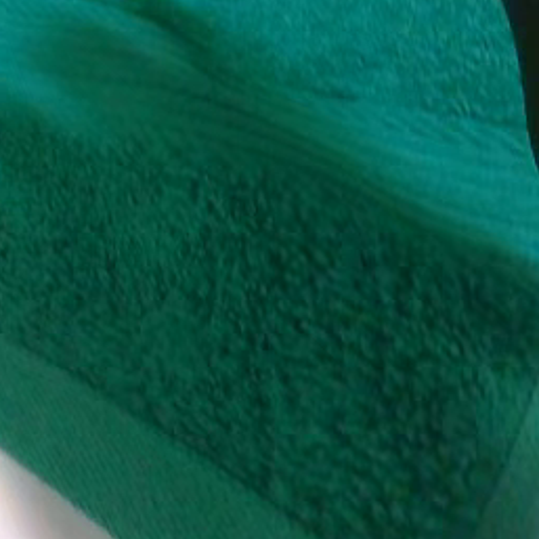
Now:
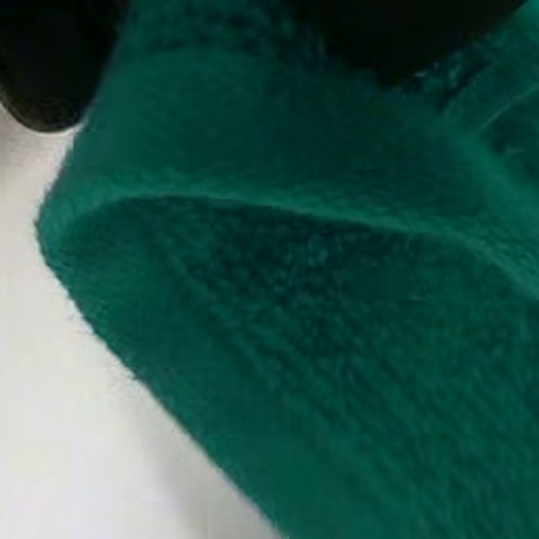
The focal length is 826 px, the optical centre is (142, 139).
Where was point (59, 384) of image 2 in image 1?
out of view
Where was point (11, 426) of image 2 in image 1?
out of view
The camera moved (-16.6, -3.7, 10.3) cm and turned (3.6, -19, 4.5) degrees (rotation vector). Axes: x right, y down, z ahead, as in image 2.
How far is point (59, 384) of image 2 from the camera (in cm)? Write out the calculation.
In image 1: out of view, so can't triangulate
Depth ≈ 39.7 cm
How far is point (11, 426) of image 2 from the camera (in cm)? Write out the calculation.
In image 1: out of view, so can't triangulate
Depth ≈ 40.0 cm
